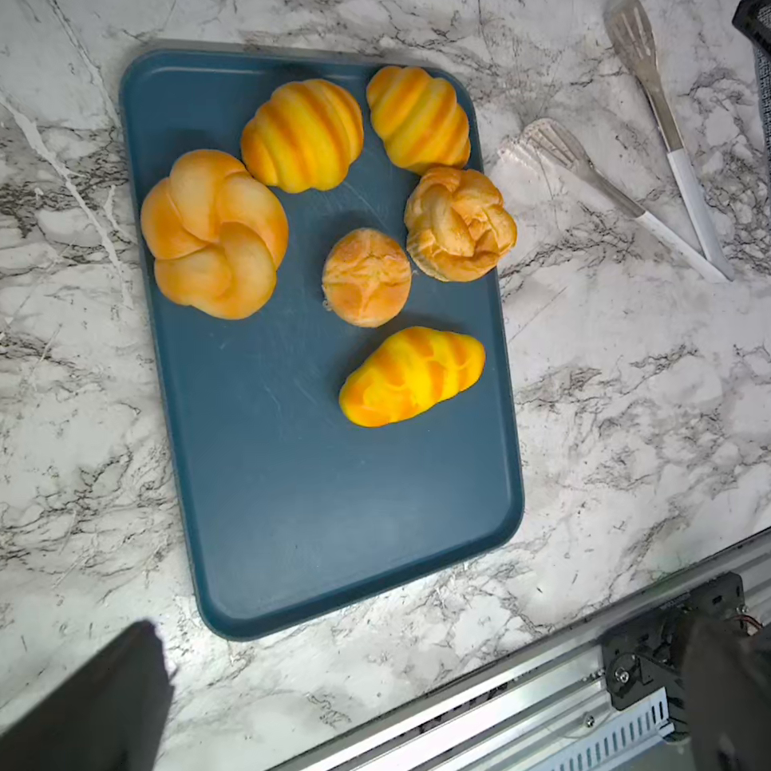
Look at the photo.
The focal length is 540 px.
The arm's lateral step to align the jaws with the bread at (x=216, y=234) is 0.13 meters to the left.
The fingertips would draw level with the bread at (x=216, y=234) after a forward move of 0.27 meters.
